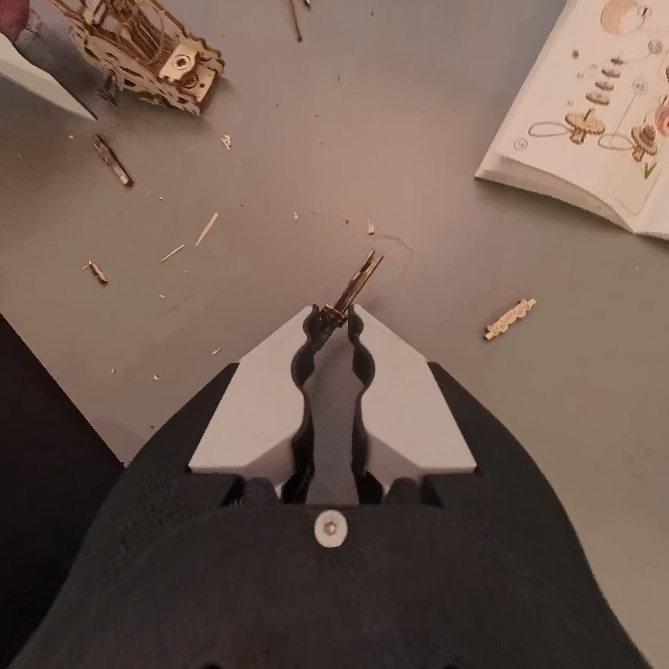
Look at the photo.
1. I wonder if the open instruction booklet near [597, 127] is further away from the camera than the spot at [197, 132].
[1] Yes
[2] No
2
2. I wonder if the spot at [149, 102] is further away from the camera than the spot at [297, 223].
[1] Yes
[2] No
1
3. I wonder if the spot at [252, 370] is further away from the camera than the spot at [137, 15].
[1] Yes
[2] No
2
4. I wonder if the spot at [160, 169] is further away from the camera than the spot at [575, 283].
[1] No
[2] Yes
2
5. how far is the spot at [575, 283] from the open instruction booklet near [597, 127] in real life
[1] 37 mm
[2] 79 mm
2
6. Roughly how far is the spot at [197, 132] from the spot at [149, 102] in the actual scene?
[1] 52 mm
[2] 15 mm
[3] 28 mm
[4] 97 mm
1
